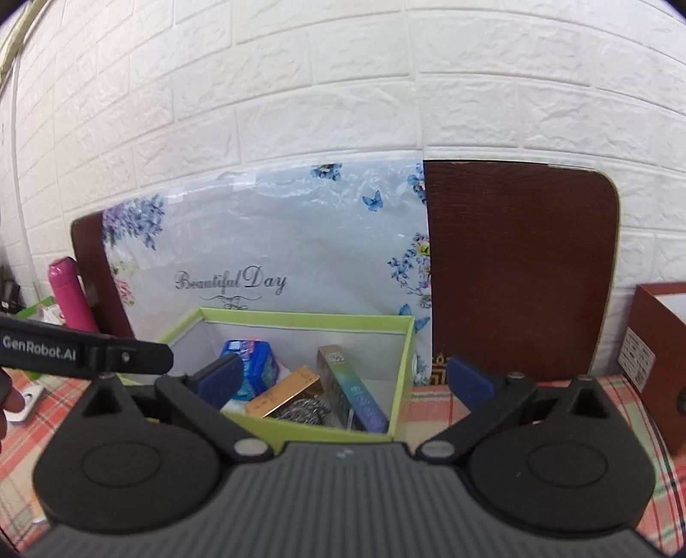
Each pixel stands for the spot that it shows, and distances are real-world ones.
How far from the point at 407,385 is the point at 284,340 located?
166mm

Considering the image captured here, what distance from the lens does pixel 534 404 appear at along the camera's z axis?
0.242 ft

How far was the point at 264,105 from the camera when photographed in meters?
0.310

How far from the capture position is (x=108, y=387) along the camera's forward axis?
0.221 feet

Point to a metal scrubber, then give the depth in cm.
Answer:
(305, 408), 29.2 cm

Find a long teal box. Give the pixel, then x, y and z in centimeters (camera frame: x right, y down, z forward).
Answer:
[354, 389], at (1.0, 10.3, 28.3)

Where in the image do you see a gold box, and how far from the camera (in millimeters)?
(283, 397), 301 millimeters

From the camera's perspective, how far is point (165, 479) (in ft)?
0.135

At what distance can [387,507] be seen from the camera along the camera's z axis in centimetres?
4.1

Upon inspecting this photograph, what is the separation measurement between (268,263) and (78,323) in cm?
44.8

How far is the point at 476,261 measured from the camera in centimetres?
29.2

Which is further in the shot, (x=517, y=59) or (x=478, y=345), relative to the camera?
(x=478, y=345)

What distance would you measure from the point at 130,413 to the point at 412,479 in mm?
63

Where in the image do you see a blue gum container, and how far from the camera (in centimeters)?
(257,365), 32.7 centimeters

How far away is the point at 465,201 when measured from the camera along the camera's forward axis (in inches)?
10.86

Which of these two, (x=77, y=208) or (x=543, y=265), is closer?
(x=543, y=265)

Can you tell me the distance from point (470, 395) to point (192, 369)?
368 millimetres

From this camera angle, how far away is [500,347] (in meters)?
0.314

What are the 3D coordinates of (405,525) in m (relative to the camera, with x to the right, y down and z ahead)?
(0.009, 0.038, 0.037)

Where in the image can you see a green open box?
(403, 344)

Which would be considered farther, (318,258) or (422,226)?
(318,258)

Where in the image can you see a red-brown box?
(660,344)

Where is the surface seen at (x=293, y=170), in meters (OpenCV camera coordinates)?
(-0.051, -0.110, 0.311)
